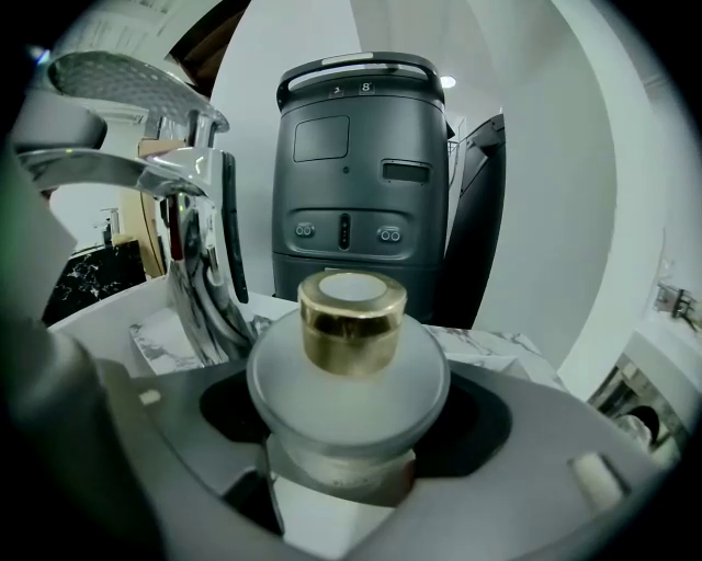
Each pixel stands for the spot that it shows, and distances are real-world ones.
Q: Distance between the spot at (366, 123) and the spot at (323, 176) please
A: about 17.8 cm
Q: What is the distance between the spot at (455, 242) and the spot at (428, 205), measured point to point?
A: about 37.9 cm
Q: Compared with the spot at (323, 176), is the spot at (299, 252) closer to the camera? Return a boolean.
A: false
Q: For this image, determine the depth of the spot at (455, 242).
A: about 65.2 cm
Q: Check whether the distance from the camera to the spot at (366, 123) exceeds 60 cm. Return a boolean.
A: false
